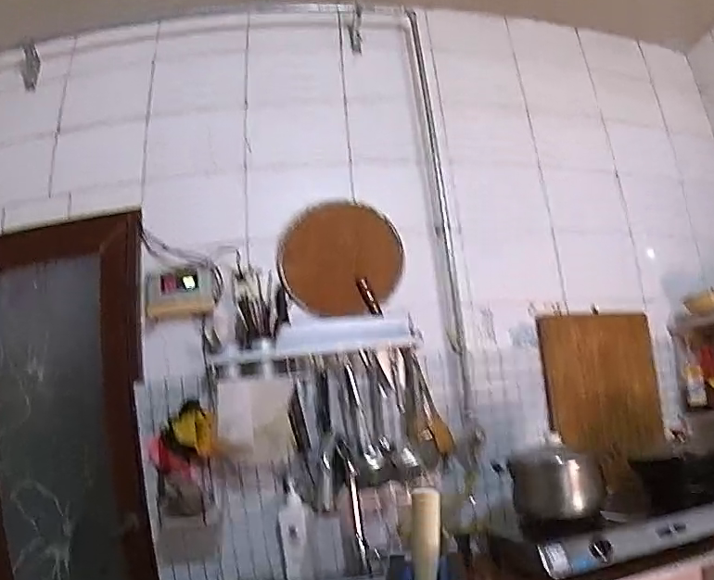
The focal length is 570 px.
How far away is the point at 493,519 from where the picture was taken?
4.740 ft

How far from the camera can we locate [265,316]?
62.17 inches

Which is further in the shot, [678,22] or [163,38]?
[678,22]

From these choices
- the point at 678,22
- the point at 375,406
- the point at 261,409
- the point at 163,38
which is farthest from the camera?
the point at 678,22

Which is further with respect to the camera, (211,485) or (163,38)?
(163,38)

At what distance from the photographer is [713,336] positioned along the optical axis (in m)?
1.711

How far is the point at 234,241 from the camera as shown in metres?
1.683

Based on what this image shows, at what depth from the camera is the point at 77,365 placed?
5.068 ft

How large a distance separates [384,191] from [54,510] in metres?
1.388

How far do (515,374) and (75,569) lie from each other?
4.763ft

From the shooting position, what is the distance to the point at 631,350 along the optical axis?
1.733 meters

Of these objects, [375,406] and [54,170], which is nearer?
[375,406]

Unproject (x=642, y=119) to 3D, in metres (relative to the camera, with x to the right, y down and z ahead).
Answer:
(1.115, -0.751, 2.064)

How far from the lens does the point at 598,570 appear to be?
1.041 metres

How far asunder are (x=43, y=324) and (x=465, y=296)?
129.5cm

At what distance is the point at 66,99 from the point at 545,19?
184.0 centimetres

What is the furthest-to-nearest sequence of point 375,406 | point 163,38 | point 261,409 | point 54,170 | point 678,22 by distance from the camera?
1. point 678,22
2. point 163,38
3. point 54,170
4. point 375,406
5. point 261,409

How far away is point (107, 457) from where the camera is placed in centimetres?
148.0

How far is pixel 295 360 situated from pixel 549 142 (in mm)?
1192

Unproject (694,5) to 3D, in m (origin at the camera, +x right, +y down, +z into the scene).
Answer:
(1.331, -1.307, 1.905)

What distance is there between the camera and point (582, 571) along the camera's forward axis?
3.379 feet

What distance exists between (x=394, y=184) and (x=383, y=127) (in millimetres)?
221

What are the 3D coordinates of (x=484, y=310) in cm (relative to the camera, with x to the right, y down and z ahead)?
(38.6, 5.9, 171.6)
